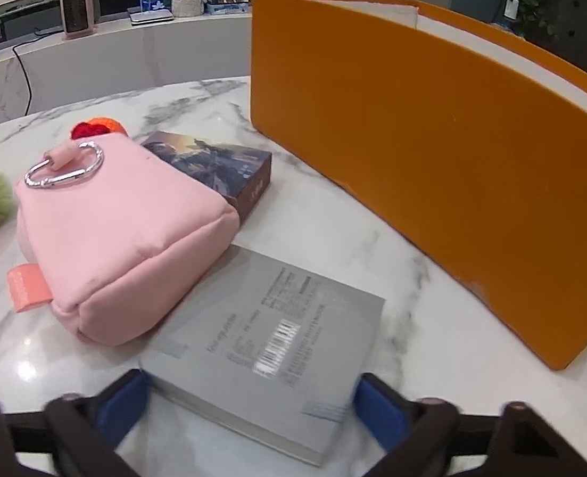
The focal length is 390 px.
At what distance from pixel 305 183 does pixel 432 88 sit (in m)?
0.115

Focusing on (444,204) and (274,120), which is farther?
(274,120)

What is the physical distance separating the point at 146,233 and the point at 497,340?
0.181 metres

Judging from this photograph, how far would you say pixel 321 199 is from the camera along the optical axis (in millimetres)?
263

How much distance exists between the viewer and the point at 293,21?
245 millimetres

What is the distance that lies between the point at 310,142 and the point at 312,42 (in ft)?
0.237

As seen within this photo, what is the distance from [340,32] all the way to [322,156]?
8.9cm

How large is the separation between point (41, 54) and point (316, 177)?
3.930ft

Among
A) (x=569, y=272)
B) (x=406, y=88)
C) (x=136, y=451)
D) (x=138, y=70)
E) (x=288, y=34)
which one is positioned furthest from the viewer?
(x=138, y=70)

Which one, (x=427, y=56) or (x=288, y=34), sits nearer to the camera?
(x=427, y=56)

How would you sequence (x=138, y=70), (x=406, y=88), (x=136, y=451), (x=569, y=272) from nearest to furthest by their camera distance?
(x=136, y=451)
(x=569, y=272)
(x=406, y=88)
(x=138, y=70)

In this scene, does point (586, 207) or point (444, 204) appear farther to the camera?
point (444, 204)

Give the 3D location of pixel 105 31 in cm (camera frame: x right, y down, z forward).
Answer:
(-57.5, -68.1, 105.8)

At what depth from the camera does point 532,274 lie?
6.90 inches

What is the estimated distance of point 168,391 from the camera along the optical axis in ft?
0.425

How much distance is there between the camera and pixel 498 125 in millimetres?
166

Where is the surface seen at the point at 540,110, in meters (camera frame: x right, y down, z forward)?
(0.109, -0.058, 0.146)

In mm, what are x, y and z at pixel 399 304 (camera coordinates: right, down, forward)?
(56, 33, 203)

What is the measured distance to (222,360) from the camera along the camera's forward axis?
126 mm

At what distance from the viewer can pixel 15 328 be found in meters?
0.165

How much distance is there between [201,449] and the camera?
136mm

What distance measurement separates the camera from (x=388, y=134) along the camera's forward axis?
0.732ft

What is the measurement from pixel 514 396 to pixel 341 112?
191 millimetres
